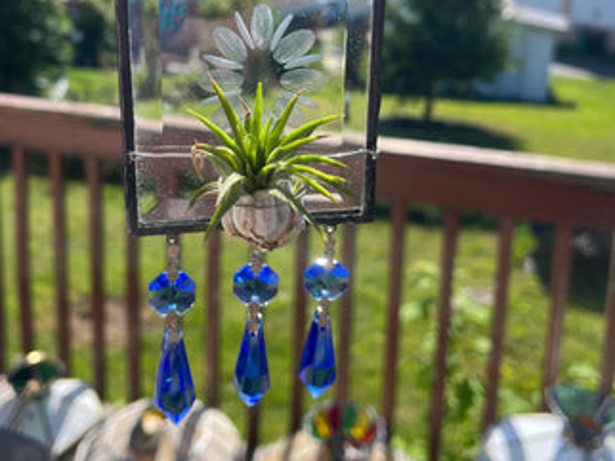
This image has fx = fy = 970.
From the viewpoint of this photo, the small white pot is 37cm away.
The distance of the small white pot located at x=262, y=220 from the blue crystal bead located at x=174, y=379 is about 7cm.
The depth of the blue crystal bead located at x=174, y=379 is 38cm.
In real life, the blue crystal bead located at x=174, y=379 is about 4cm long.
